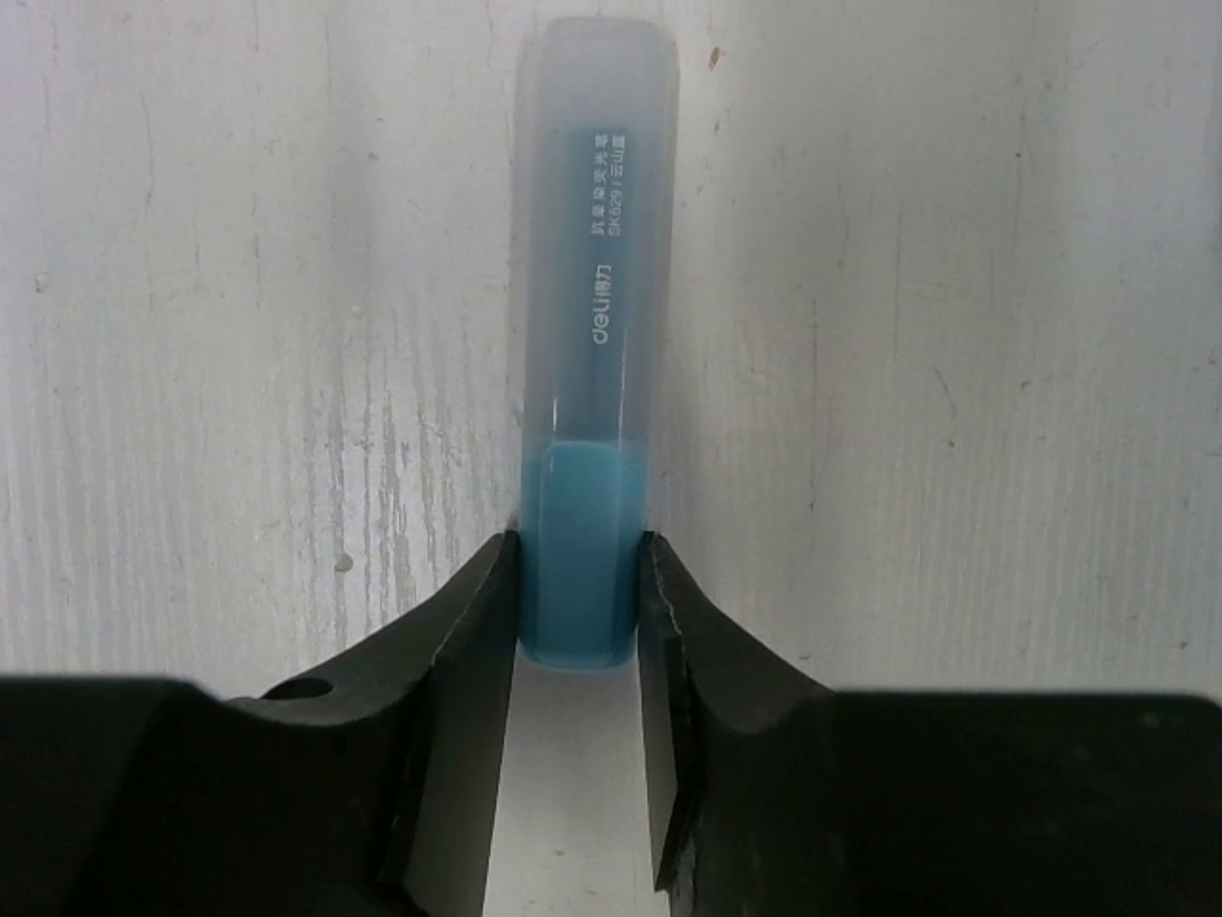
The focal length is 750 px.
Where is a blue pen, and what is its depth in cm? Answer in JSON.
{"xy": [604, 96], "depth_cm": 13.1}
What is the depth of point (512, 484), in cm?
14.8
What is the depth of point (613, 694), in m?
0.154
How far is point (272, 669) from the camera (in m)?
0.153
